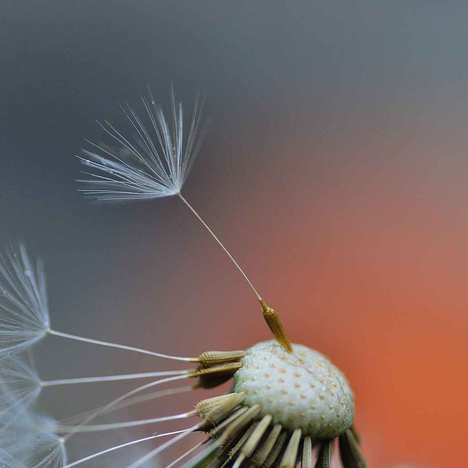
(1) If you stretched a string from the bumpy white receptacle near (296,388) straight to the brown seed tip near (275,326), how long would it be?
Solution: 0.6 cm
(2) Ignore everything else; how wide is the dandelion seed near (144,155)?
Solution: 0.7 cm
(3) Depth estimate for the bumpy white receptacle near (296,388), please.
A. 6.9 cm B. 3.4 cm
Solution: B.
